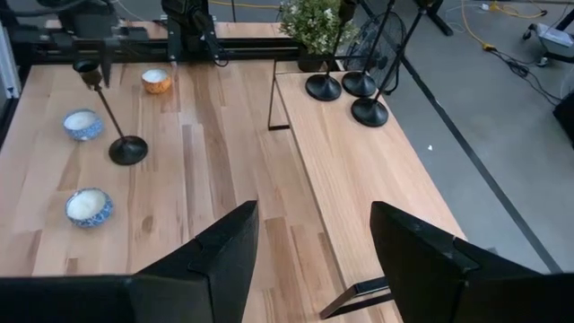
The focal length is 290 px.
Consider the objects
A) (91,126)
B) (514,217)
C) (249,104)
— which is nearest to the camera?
(91,126)

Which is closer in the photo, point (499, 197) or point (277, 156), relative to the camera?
point (277, 156)

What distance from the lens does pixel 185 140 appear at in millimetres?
610

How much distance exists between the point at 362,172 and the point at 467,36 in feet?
10.82

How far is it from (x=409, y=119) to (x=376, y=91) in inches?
65.07

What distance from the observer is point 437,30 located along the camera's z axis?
2924 mm

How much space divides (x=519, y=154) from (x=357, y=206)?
223.7cm

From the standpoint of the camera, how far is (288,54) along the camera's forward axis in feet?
2.76

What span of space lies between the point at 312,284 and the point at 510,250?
1612 mm

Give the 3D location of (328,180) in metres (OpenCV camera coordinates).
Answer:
(0.053, 0.028, 0.430)

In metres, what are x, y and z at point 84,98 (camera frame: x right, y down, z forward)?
(-0.457, -0.139, 0.631)

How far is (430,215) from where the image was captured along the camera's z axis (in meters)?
0.42

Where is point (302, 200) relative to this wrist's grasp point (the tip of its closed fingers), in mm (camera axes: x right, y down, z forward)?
(9, 58, 463)

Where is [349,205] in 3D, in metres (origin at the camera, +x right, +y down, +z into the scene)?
(0.080, 0.062, 0.411)

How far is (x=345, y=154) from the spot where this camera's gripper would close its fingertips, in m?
0.36

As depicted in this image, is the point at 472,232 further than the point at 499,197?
No

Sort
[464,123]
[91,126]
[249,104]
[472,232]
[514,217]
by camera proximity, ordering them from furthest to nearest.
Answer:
[464,123] → [514,217] → [472,232] → [249,104] → [91,126]

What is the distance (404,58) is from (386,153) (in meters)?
2.39

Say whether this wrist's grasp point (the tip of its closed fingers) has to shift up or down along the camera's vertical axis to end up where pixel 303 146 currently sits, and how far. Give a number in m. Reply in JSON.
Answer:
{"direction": "up", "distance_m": 0.042}

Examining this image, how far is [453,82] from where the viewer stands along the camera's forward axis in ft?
8.02

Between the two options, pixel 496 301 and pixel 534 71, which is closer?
pixel 496 301

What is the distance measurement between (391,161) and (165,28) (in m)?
0.73

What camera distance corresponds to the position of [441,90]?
2.35 meters

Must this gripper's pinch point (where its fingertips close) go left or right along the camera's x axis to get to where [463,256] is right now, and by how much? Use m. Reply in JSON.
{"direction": "right", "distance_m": 0.027}

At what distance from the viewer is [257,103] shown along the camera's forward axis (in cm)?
71.0

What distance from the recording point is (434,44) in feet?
9.08

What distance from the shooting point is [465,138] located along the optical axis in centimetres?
205.2
